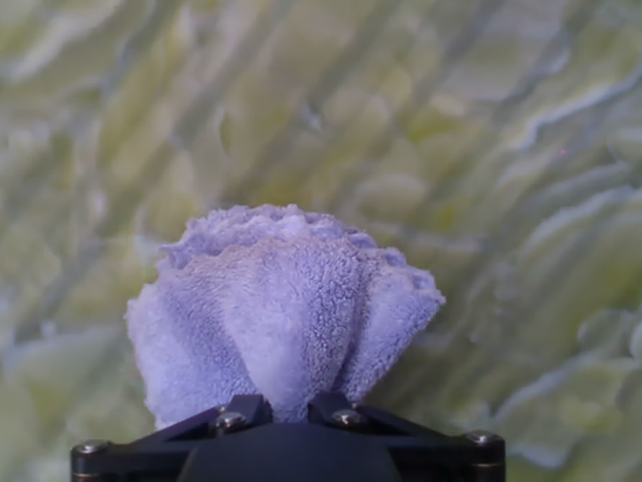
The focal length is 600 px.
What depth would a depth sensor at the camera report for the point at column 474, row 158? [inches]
12.2 inches.
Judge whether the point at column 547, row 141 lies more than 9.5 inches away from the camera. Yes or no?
yes
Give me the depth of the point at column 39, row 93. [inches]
About 10.7 inches.
